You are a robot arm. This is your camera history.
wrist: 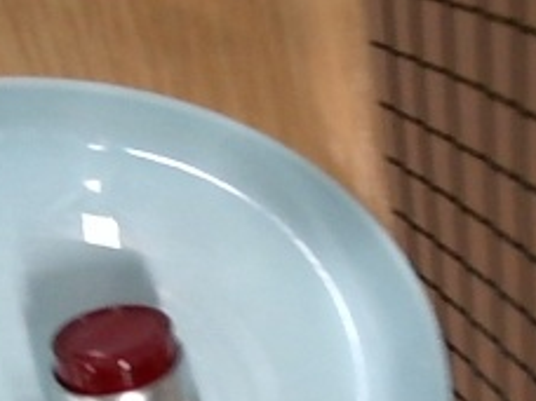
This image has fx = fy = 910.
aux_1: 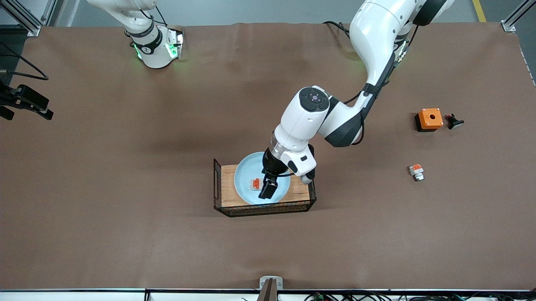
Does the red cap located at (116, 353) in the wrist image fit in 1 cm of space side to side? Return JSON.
{"answer": false}
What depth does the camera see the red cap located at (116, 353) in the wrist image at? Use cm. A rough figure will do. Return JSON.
{"answer_cm": 17}
